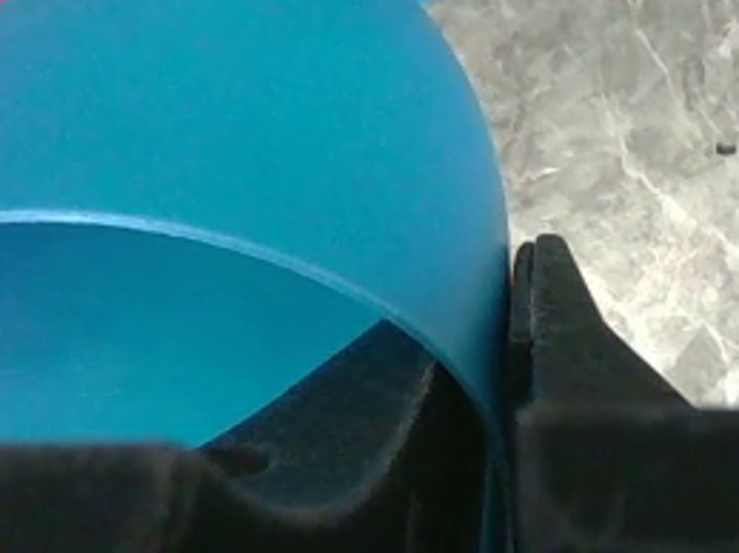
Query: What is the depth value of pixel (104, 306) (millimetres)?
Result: 155 millimetres or so.
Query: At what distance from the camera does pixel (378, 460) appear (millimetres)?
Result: Depth: 78 millimetres.
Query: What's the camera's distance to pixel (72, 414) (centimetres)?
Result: Close to 15.1 centimetres.
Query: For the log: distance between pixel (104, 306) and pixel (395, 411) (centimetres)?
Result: approx 7.6 centimetres
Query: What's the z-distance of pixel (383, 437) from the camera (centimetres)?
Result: 8.4 centimetres or so.
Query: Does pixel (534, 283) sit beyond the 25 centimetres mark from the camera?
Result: no
